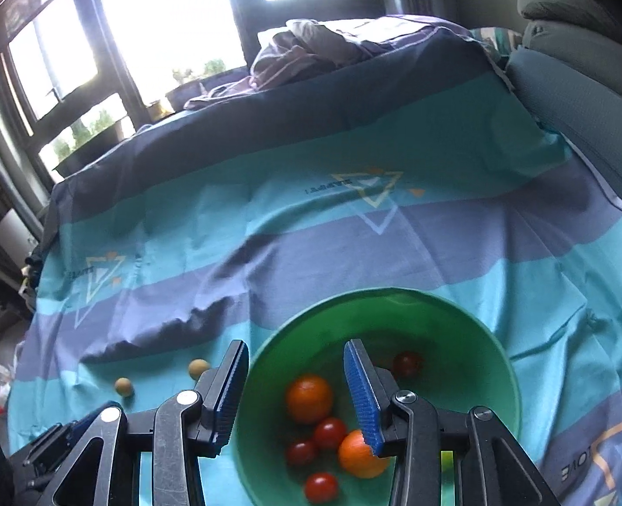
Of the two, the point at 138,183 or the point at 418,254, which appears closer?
the point at 418,254

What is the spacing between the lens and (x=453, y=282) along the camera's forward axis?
29.6 cm

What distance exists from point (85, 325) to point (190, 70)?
1178 millimetres

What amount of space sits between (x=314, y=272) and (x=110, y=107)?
1.259m

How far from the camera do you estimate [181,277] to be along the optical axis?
400mm

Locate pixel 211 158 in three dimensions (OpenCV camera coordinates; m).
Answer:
(-0.208, -0.205, 0.525)

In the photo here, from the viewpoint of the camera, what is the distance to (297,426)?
20.2 cm

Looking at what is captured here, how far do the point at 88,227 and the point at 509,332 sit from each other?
0.829m

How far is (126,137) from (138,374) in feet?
4.059

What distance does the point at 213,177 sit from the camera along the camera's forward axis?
52.1 centimetres

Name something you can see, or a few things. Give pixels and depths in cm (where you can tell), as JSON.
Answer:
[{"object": "green bowl", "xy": [505, 361], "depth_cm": 14.1}, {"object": "grey sofa", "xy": [583, 64]}, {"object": "orange fruit", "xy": [358, 455], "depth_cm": 15.2}, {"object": "large red tomato", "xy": [330, 433], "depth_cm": 18.0}]

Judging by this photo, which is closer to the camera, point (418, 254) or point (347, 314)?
point (347, 314)

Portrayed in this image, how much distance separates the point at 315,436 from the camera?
18.3 centimetres

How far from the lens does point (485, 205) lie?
15.70 inches

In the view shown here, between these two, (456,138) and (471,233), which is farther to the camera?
(456,138)

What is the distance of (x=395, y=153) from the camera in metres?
0.503

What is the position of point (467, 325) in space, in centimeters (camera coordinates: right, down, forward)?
(12.3, 5.4, 17.9)

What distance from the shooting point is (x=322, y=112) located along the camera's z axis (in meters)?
0.511
